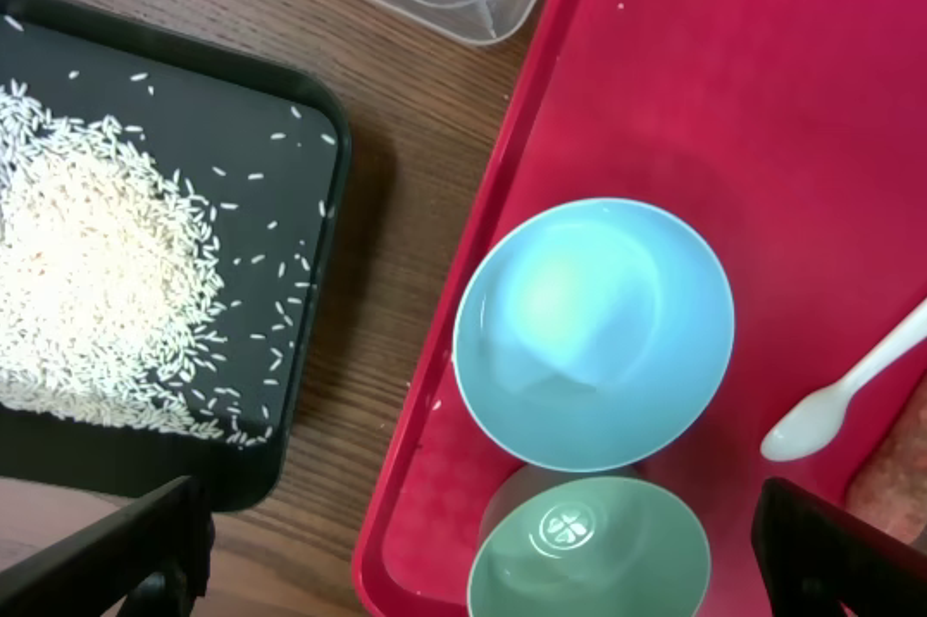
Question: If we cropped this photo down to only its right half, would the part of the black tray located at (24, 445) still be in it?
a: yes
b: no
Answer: b

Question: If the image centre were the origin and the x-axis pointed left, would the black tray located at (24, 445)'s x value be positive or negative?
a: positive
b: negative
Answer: a

